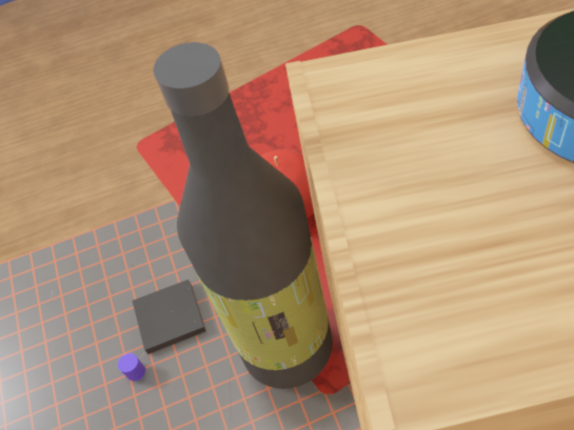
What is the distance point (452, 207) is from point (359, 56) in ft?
0.378

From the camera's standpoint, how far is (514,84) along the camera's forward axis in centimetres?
33.0

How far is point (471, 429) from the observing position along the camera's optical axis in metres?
0.243

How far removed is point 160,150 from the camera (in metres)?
0.685

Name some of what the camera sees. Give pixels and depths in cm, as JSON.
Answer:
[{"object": "cap", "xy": [132, 367], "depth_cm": 52.4}, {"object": "bottle", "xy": [244, 228], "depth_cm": 35.0}, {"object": "tile", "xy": [167, 316], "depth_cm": 55.8}]

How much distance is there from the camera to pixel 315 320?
45.3 cm

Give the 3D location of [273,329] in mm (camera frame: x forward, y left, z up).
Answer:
(426, 9, -76)

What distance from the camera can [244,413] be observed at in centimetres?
50.6

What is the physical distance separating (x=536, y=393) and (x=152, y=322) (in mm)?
384

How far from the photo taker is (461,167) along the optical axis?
0.303 metres

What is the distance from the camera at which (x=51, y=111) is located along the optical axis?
65.02 inches

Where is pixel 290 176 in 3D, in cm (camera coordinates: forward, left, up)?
(55.8, -0.3, 3.4)

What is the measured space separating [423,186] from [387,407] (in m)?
0.109

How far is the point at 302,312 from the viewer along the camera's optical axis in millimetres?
429
